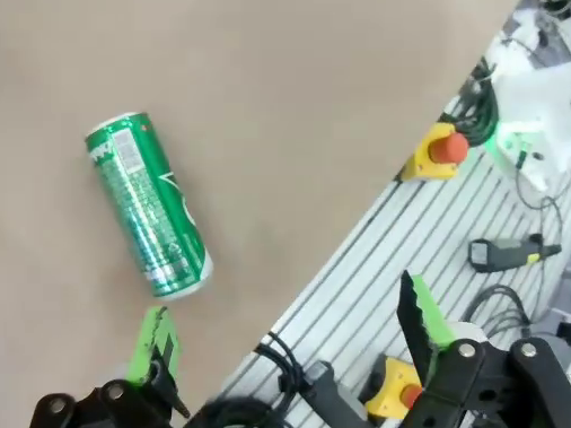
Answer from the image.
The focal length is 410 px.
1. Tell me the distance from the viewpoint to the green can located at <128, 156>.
Approx. 27 cm.
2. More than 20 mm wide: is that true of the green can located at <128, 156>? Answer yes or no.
Yes.
